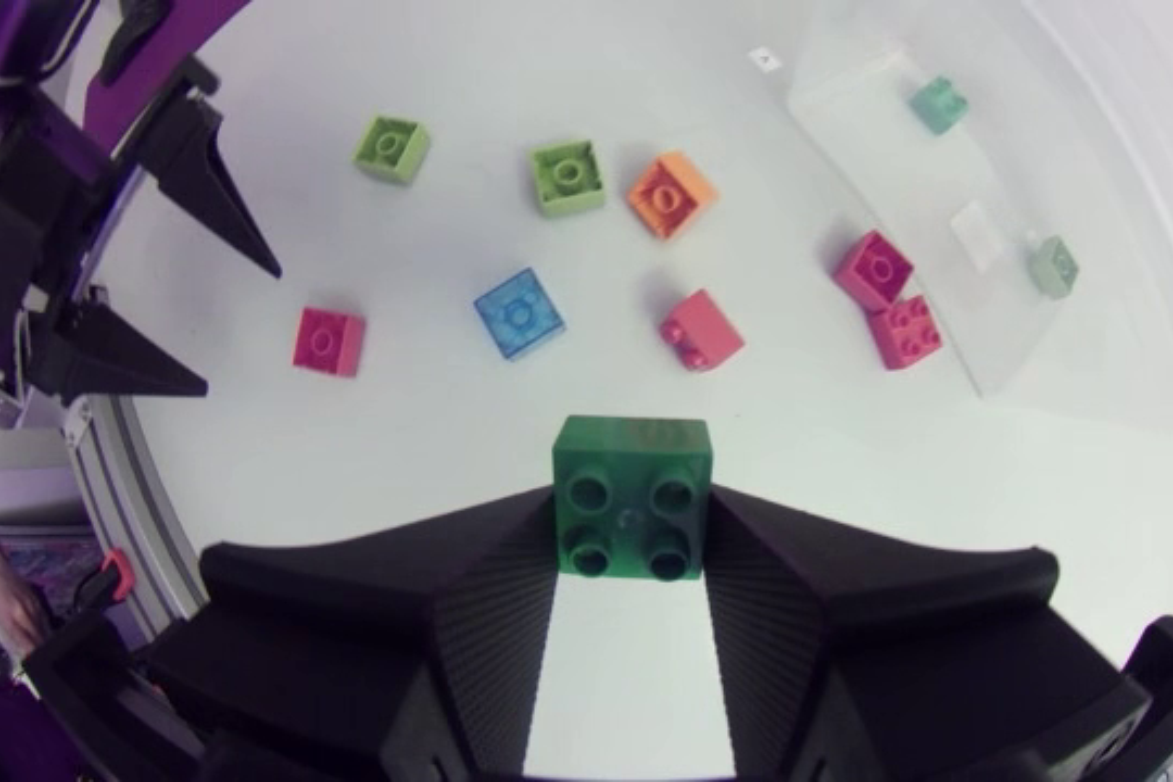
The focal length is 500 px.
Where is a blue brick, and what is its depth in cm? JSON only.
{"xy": [518, 311], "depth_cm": 22.1}
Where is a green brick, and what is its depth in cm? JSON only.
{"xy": [635, 463], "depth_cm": 9.0}
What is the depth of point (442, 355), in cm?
23.7
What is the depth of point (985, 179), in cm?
26.7
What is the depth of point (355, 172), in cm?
24.3
